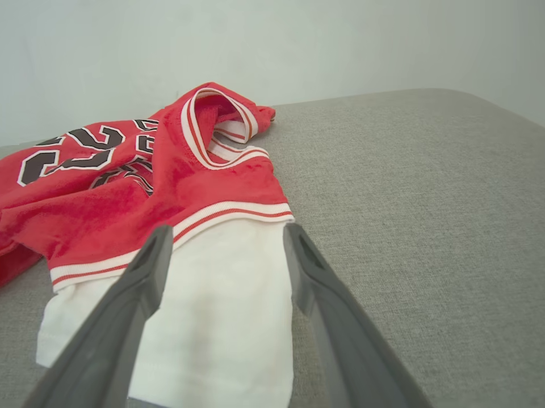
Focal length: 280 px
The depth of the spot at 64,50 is 49.3 cm.
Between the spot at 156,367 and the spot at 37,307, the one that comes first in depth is the spot at 156,367.
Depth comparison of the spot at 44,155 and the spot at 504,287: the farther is the spot at 44,155.
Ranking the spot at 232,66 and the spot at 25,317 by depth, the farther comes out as the spot at 232,66.
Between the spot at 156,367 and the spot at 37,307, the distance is 9.9 cm.
